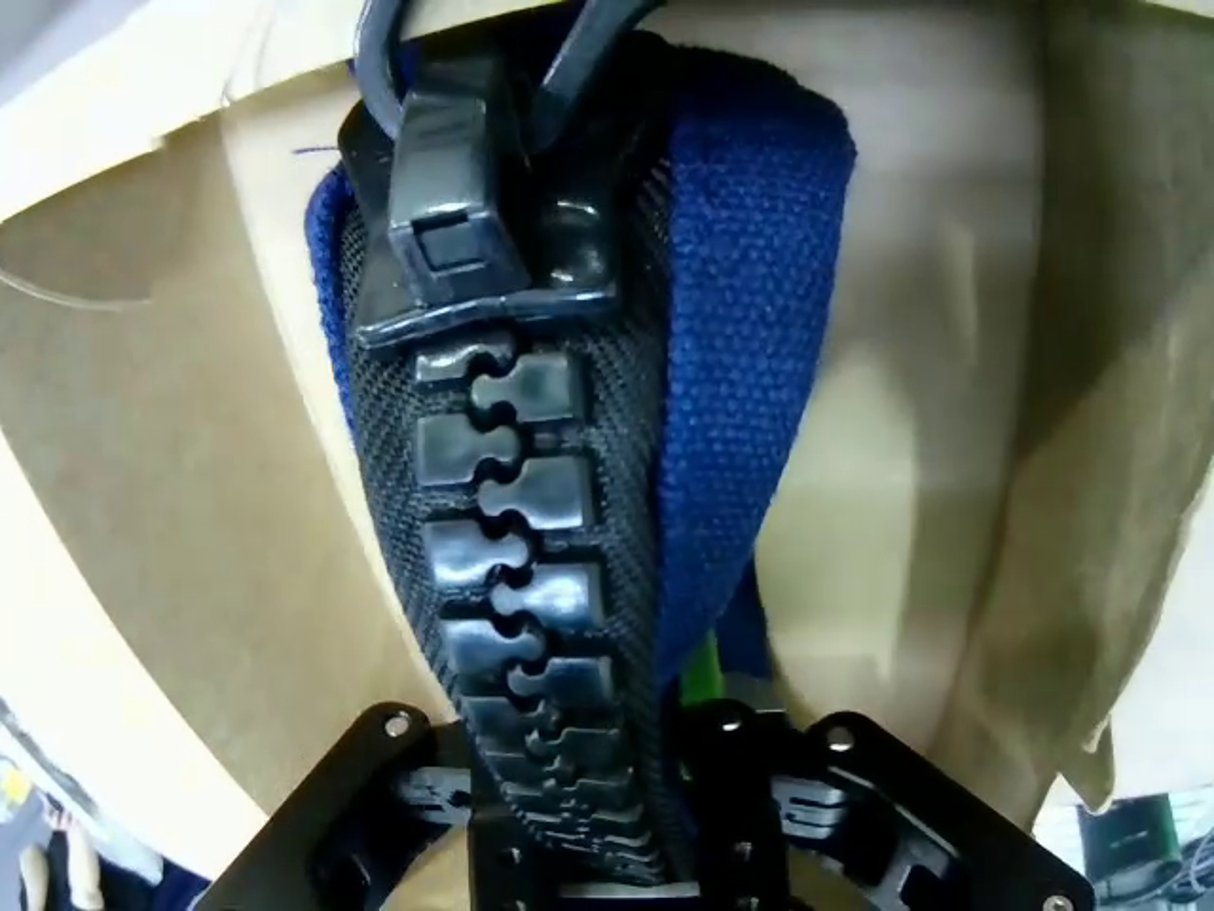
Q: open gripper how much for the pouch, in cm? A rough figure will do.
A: Approximately 4 centimeters.
